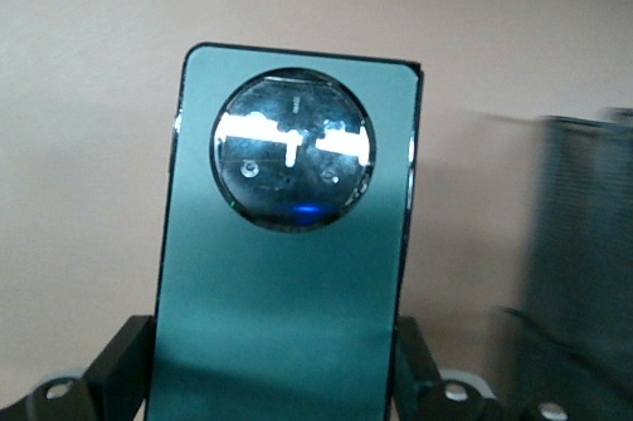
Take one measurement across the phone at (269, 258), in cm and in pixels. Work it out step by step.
Actual size ≈ 6.8 cm
Endpoints: (164, 248), (402, 272)
Size in pixels = sqrt((402 - 164)^2 + (272 - 248)^2) = 239 px
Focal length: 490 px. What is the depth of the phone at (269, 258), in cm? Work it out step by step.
Distance from the camera = focal length * actual size / size in pixels = 490 * 6.8 / 239 = 13.9 cm
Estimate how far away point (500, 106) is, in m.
0.332
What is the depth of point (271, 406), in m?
0.136
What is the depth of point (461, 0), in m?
0.329
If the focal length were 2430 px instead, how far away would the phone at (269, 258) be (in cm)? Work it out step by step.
Distance from the camera = focal length * actual size / size in pixels = 2430 * 6.8 / 239 = 69.1 cm
